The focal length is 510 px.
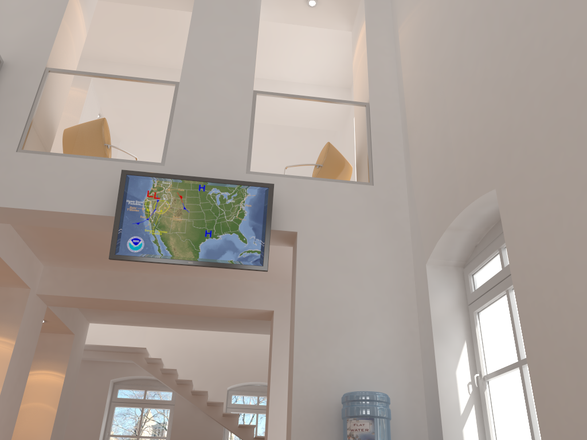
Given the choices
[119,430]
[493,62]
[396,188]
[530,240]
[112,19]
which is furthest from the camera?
[119,430]

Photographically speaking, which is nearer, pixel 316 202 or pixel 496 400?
pixel 496 400

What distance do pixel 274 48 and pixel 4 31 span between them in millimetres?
3862

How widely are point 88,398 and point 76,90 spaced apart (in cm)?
679

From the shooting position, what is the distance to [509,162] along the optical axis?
3.21 m

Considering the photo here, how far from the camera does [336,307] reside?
454 centimetres

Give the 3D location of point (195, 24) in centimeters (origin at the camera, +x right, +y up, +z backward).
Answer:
(-114, 229, -594)

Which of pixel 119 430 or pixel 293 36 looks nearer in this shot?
pixel 293 36

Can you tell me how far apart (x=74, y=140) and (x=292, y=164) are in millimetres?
2169

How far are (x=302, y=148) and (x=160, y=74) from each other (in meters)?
4.19

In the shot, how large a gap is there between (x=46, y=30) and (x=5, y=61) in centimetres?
58

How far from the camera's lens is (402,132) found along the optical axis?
5547 millimetres

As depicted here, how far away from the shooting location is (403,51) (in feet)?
18.9

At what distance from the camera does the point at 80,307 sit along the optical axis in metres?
7.14

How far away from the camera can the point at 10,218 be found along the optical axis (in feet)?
15.7

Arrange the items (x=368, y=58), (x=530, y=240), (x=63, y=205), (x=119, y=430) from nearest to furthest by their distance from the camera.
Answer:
(x=530, y=240) → (x=63, y=205) → (x=368, y=58) → (x=119, y=430)

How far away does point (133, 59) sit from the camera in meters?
8.36

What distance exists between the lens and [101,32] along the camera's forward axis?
7.89m

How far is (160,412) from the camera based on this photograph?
38.7 ft

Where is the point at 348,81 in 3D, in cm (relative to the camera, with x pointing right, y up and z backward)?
(93, 237, -865)

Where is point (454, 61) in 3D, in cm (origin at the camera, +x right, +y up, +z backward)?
(135, 132, -425)

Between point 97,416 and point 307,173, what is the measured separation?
23.9ft

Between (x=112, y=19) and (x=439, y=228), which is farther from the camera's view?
(x=112, y=19)
